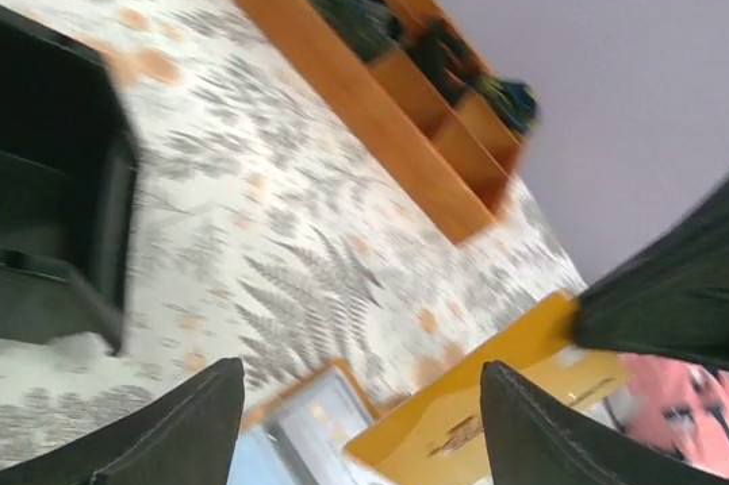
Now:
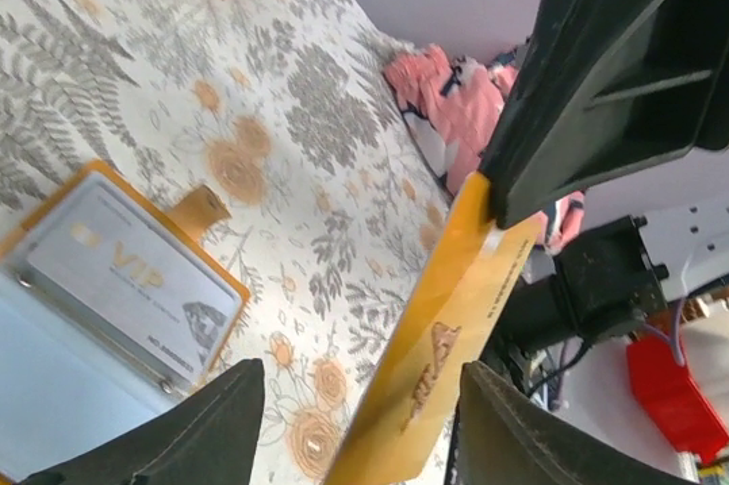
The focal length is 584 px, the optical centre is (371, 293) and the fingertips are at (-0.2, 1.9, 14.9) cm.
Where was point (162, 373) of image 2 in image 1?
out of view
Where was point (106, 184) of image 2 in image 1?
[340, 377]
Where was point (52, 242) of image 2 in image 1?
[296, 412]
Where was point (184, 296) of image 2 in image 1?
[372, 476]
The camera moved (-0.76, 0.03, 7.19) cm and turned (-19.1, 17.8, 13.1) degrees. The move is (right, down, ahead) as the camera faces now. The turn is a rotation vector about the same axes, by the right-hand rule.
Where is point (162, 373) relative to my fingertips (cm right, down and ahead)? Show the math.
Same point in image 1: out of view, so can't triangulate
Depth ≈ 25.9 cm
Right of the camera = (x − centre x) × depth / focal length = (162 − 371) × 25.9 / 584 = -9.3 cm
Down from the camera = (y − centre y) × depth / focal length = (373 − 293) × 25.9 / 584 = 3.5 cm
From the fingertips = (right, down, depth) − fingertips = (-9.3, 3.5, 25.9) − (-0.2, 1.9, 14.9) = (-9.1, 1.6, 11.0) cm
Between the fingers? no
